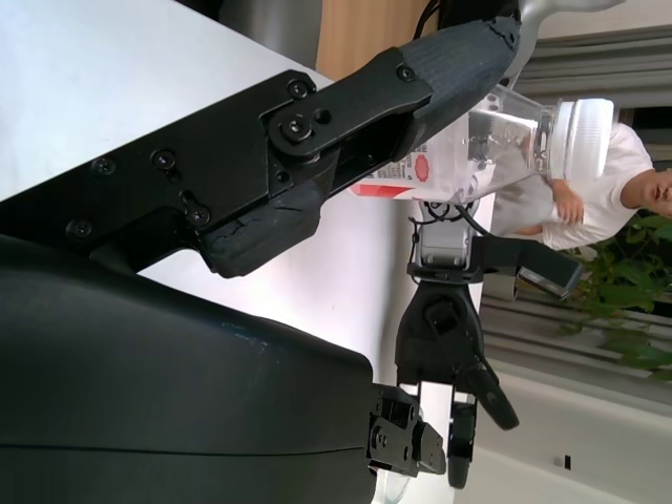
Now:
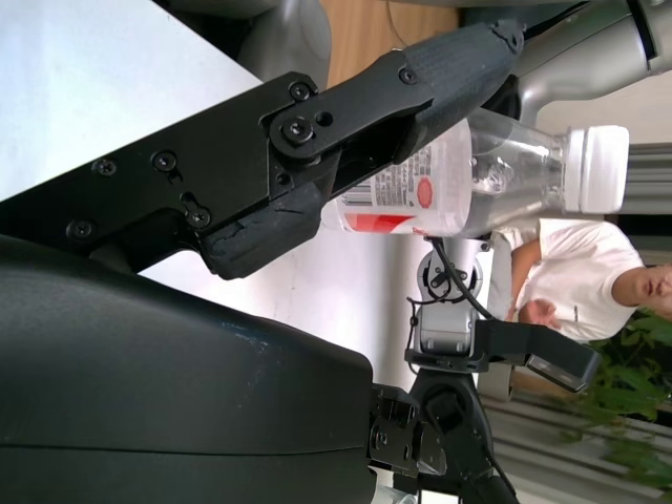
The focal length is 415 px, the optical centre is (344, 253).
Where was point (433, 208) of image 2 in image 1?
[429, 182]
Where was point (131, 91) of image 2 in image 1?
[135, 84]
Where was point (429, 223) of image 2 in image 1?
[427, 193]
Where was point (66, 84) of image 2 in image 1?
[76, 91]
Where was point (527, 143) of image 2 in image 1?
[518, 115]
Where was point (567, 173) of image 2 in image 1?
[554, 142]
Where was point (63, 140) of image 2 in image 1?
[84, 146]
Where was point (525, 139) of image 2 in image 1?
[516, 108]
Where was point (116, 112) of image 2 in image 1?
[124, 108]
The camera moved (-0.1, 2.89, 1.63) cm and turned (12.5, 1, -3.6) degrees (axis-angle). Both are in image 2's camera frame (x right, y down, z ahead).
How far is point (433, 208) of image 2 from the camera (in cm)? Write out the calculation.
In image 1: (429, 182)
Lens distortion: small
Corrected for the turn = (429, 182) rotated by (-12.5, -1, 3.6) degrees = (422, 278)
Disparity in y = 278 - 208 = 70 px
Pixels from centre = 278 - 253 = 25 px
Depth = (focal length * move down - pixels from centre * move ahead) / disparity = (415 * 2.89 - 25 * 1.63) / 70 = (1199.35 - 40.75) / 70 = 1158.6 / 70 = 16.6 cm
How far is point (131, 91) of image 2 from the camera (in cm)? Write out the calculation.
In image 1: (135, 84)
Lens distortion: small
Corrected for the turn = (135, 84) rotated by (-12.5, -1, 3.6) degrees = (147, 169)
Disparity in y = 169 - 91 = 78 px
Pixels from centre = 169 - 253 = -84 px
Depth = (focal length * move down - pixels from centre * move ahead) / disparity = (415 * 2.89 - (-84) * 1.63) / 78 = (1199.35 - (-136.92)) / 78 = 1336.27 / 78 = 17.1 cm
